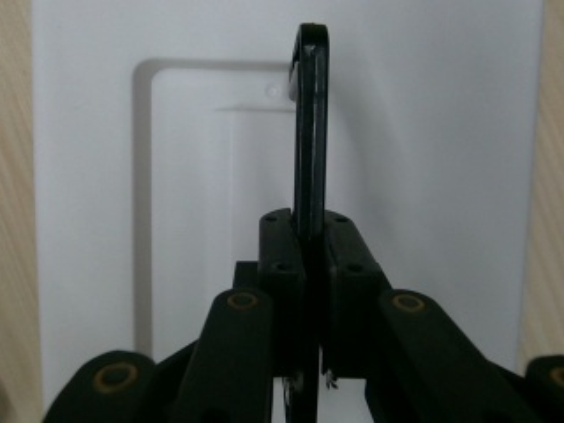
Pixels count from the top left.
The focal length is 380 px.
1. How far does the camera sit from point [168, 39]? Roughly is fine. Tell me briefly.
Measured from the camera, point [168, 39] is 0.18 metres away.
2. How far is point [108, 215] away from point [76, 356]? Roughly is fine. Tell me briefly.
Between point [108, 215] and point [76, 356], the distance is 0.08 metres.
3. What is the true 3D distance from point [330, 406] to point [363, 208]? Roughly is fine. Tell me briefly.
The distance from point [330, 406] to point [363, 208] is 0.10 metres.
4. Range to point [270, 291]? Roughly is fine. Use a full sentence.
The distance from the camera to point [270, 291] comes out to 0.08 metres.
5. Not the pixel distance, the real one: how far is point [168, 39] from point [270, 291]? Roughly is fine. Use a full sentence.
Taking depth into account, point [168, 39] and point [270, 291] are 0.16 metres apart.
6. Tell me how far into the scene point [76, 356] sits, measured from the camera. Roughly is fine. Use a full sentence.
Relative to the camera, point [76, 356] sits at a depth of 0.20 metres.
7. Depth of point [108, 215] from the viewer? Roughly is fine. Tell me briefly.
Point [108, 215] sits 0.19 metres from the camera.
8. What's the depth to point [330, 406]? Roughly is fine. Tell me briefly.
In camera coordinates, point [330, 406] has a depth of 0.19 metres.
